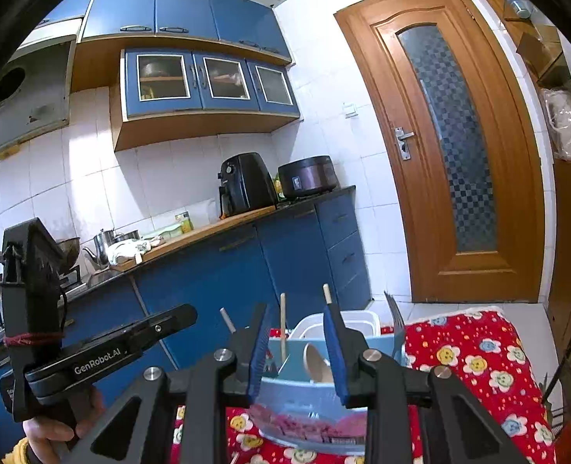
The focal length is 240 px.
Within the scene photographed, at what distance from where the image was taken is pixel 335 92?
49.62 inches

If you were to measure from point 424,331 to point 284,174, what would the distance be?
1.12m

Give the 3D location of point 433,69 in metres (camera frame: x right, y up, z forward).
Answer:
(0.743, 0.868, 0.841)

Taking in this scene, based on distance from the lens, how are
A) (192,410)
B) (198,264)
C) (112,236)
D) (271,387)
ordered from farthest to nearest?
1. (112,236)
2. (198,264)
3. (271,387)
4. (192,410)

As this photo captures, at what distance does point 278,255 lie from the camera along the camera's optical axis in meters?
0.93

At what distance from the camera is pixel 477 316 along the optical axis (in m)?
0.29

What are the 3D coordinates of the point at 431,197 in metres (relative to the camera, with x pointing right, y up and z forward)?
(0.767, 0.196, 1.082)

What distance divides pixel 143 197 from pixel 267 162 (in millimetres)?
889

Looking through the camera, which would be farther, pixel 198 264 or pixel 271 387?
pixel 198 264

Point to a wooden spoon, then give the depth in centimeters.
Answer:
(318,362), 17.4 centimeters

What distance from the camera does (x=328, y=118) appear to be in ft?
4.45

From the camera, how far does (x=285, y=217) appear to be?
0.98 metres

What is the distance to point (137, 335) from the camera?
0.387 feet

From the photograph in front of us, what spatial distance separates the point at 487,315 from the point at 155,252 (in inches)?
29.87

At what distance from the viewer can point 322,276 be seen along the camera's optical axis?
1130mm

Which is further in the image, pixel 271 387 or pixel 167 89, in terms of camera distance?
pixel 167 89

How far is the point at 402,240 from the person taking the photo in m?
1.29

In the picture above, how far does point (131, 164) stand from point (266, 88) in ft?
2.86
